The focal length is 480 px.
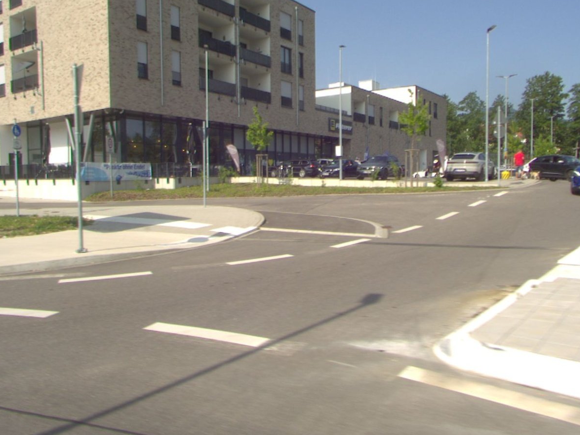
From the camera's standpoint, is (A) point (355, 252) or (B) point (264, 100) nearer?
(A) point (355, 252)

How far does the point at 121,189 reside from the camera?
28.2 metres

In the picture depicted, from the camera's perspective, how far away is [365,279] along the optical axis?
25.0ft

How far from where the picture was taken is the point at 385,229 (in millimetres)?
14057

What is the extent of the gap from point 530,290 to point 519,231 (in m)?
7.15

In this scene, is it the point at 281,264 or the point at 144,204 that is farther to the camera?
the point at 144,204

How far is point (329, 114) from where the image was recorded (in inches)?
2027

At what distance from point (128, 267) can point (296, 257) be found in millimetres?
3266

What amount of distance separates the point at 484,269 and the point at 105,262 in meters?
7.09

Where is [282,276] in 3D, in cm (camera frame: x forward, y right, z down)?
(792, -12, 94)

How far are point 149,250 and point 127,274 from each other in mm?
2205

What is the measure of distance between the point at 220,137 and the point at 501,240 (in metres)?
31.9

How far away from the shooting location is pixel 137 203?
76.0ft

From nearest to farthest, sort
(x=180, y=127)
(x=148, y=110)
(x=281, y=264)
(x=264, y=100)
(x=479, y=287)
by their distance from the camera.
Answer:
(x=479, y=287)
(x=281, y=264)
(x=148, y=110)
(x=180, y=127)
(x=264, y=100)

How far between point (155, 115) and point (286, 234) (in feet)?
80.8

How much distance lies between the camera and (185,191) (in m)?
27.7

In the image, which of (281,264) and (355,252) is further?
(355,252)

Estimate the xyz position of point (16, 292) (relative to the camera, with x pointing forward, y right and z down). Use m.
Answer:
(7.17, -4.05, 1.06)

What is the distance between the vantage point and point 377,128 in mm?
61331

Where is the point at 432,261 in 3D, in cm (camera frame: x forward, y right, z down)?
(916, 272, 80)

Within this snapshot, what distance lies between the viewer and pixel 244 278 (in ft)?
25.8

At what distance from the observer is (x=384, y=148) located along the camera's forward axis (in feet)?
207

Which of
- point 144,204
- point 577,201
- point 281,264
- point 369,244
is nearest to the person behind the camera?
point 281,264
